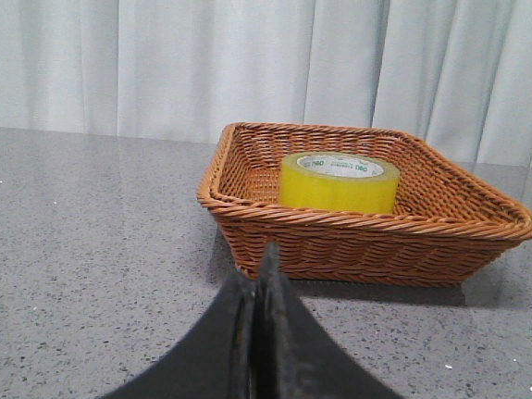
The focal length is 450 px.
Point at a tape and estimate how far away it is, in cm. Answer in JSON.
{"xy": [340, 181], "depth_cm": 38.0}
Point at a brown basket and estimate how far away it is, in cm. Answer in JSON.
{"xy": [362, 236], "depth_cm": 30.4}
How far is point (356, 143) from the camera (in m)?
0.603
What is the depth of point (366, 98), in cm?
75.6
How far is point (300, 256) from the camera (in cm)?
32.5
